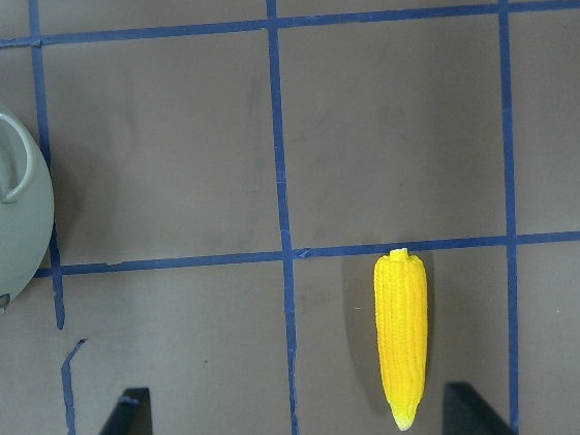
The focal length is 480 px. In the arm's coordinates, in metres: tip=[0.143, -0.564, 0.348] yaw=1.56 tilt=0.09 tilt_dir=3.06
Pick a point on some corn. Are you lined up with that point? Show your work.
Corn: pixel (399, 276)
Spot straight below the gripper: (271, 274)
Error right in the image ~ 0.122 m
Error up in the image ~ 0.001 m
Image right, in the arm's axes = (cos(yaw), sin(yaw)) = (cos(1.56), sin(1.56)) = (0.011, 1.000)
Image up, in the arm's axes = (-sin(yaw), cos(yaw)) = (-1.000, 0.011)
Move = error right * image right + error up * image up = 0.122 * (0.011, 1.000) + 0.001 * (-1.000, 0.011) = (0.000, 0.122) m
Target = tip + move = (0.143, -0.564) + (0.000, 0.122) = (0.143, -0.442) m
Distance to move = sqrt(0.000**2 + 0.122**2) = 0.122 m
Lined up (within 0.02 m)? 0.122 >= 0.02, so no
